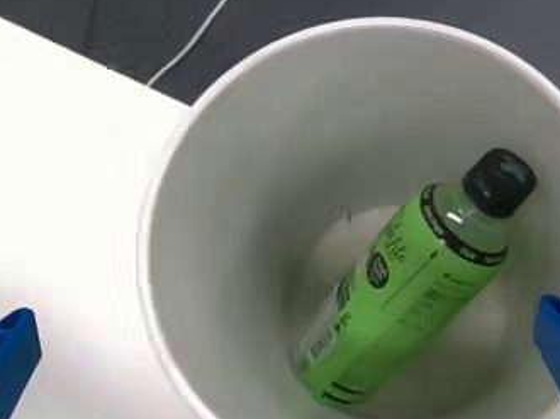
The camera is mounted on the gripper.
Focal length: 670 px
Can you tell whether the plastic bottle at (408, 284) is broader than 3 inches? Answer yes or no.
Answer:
No.
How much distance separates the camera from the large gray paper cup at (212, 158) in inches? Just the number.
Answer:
13.7
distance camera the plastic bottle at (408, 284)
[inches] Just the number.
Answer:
14.3
